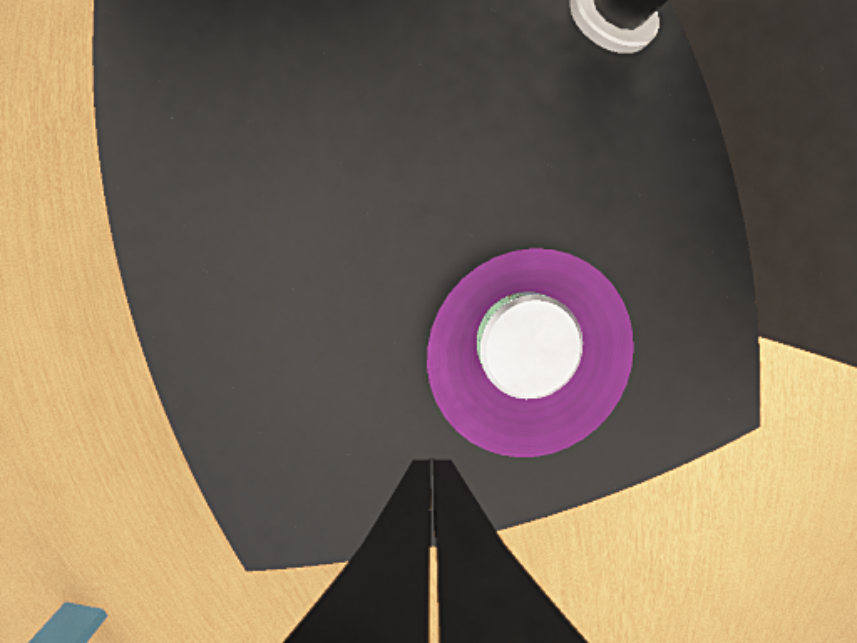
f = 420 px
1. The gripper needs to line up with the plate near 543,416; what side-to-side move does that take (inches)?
Around 4.0 inches right.
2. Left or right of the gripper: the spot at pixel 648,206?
Easy: right.
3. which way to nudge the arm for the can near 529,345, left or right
That's right.
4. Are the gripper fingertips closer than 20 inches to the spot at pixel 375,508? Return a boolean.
True
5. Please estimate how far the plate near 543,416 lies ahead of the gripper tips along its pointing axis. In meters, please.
0.218 meters from the fingertips.
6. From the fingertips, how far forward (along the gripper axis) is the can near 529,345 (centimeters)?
Around 18.4 centimeters forward.
